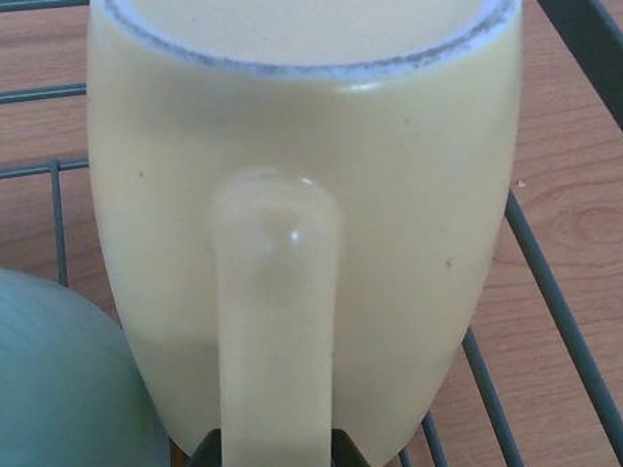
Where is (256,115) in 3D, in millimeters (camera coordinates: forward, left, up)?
(62, 6, 14)

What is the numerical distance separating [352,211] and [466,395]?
137mm

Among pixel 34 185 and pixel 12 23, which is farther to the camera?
pixel 12 23

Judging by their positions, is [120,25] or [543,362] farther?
[543,362]

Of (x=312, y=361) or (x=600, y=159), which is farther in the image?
(x=600, y=159)

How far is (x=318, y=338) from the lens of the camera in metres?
0.060

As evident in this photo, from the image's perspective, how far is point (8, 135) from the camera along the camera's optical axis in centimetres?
21.4

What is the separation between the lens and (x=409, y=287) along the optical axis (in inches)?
3.08

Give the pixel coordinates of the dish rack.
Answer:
[600,51]

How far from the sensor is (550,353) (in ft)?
0.637

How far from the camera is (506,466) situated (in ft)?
0.561

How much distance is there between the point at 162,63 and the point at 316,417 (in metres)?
0.047

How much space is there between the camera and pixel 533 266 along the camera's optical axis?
0.693 feet

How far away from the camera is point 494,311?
20.0 cm

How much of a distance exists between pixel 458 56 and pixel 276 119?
0.90 inches

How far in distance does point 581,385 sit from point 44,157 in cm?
22.0

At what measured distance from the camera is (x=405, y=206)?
0.069 m

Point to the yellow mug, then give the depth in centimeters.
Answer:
[297, 211], 6.0 centimeters

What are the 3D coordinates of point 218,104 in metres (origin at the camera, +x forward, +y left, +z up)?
(0.063, 0.011, 0.015)
